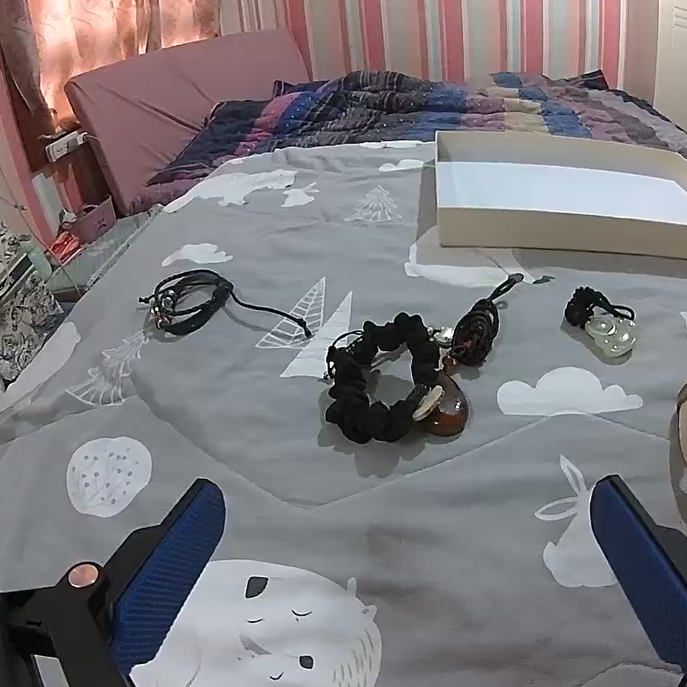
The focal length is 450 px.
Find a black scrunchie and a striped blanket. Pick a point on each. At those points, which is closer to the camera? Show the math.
Black scrunchie: at (362, 420), depth ≈ 20.9 cm
Striped blanket: at (362, 105), depth ≈ 168.4 cm
Compare the depths: 20.9 < 168.4
Answer: black scrunchie
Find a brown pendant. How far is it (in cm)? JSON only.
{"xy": [446, 420], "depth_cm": 21.5}
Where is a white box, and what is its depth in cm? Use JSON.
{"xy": [506, 189], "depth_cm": 43.2}
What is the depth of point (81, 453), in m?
0.209
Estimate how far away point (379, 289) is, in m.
0.307
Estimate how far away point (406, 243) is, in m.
0.355
